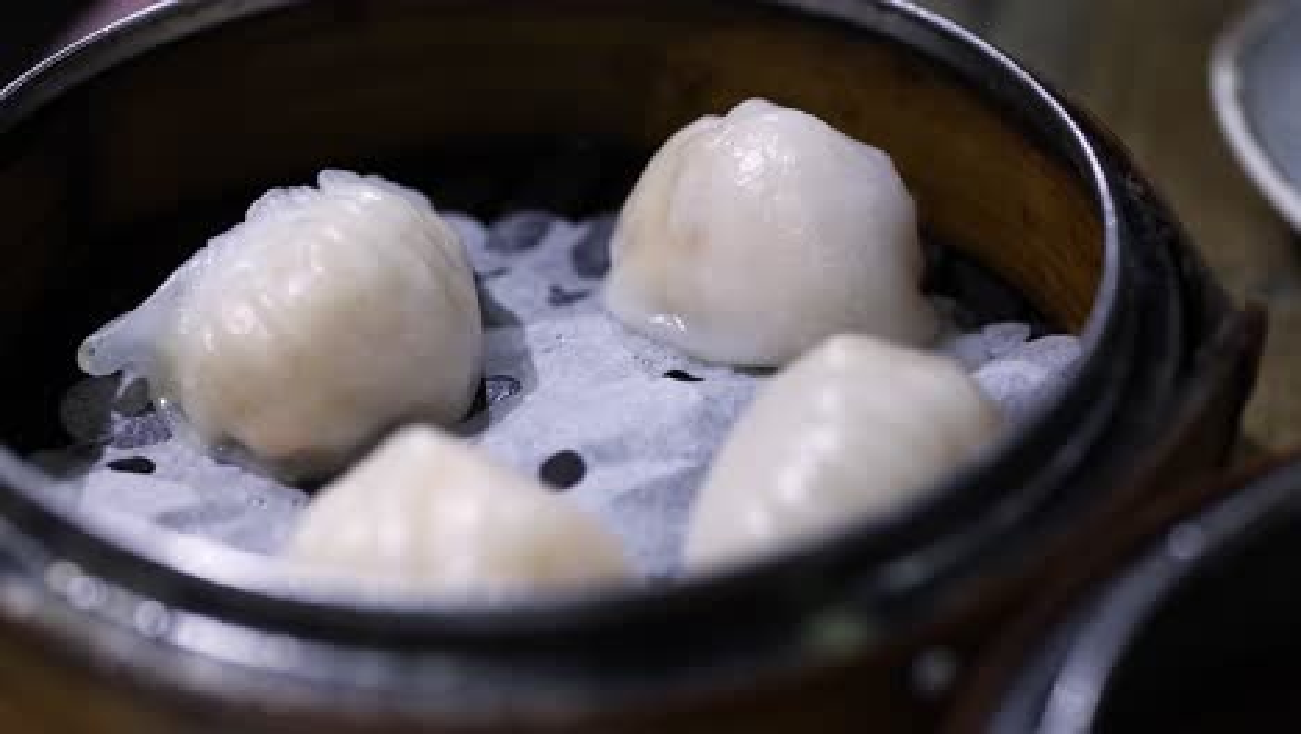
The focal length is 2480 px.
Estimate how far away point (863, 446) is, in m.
0.28
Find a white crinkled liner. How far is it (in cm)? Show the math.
Position in the image: (524, 412)
Edges: (48, 462), (1074, 337)
Apparent size = √((1074 − 48)² + (462 − 337)²) = 1034 px
True size ≈ 13.4 cm
Distance from the camera = focal length × true size / apparent size = 2480 × 13.4 / 1034 = 32.1 cm
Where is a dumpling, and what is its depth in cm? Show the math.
Position in the image: (309, 326)
Edges: (90, 373), (473, 282)
Apparent size = √((473 − 90)² + (373 − 282)²) = 394 px
True size ≈ 5.0 cm
Distance from the camera = focal length × true size / apparent size = 2480 × 5.0 / 394 = 31.5 cm
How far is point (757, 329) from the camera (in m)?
0.32
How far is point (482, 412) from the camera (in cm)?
32.6
